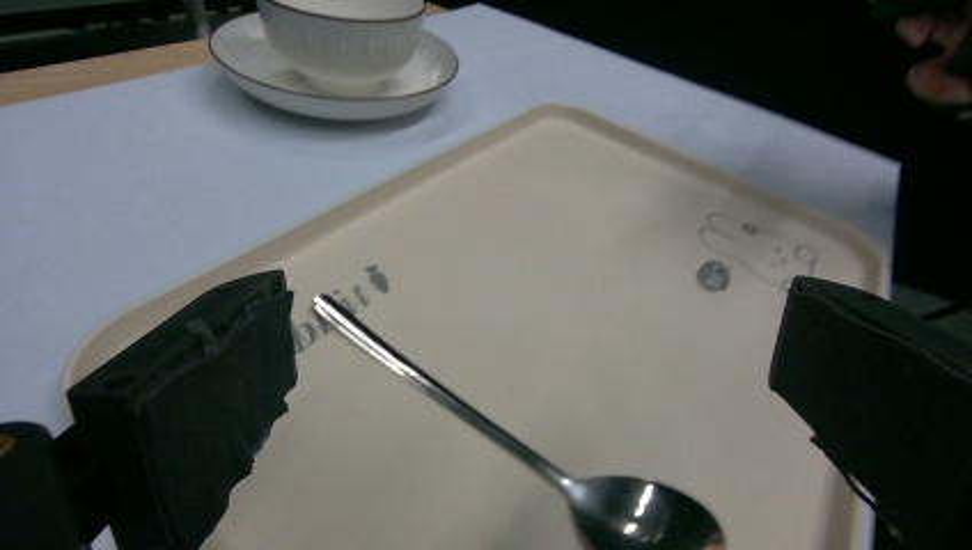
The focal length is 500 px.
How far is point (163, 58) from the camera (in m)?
0.432
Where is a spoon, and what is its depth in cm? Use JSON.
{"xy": [633, 512], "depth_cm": 17.5}
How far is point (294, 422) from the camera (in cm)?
18.4
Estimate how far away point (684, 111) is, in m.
0.484
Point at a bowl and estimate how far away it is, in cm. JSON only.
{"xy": [345, 40], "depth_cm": 31.9}
